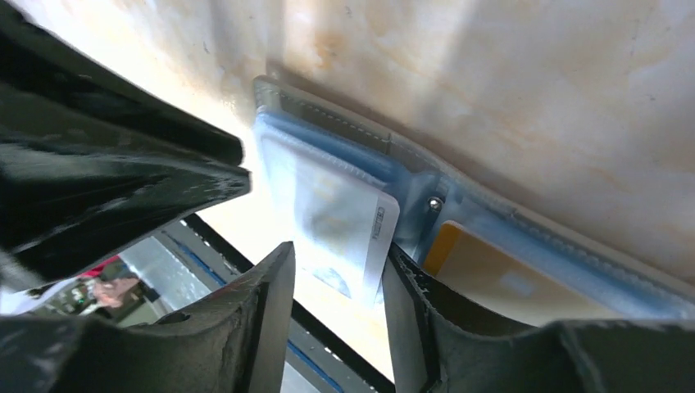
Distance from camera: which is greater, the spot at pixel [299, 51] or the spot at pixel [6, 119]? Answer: spot at pixel [299, 51]
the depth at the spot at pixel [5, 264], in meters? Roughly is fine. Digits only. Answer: 0.11
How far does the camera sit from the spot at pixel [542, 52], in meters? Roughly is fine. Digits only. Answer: 0.08
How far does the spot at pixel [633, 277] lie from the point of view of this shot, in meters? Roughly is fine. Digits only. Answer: 0.09
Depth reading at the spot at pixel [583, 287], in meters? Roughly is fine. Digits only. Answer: 0.10
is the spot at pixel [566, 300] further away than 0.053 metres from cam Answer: Yes.
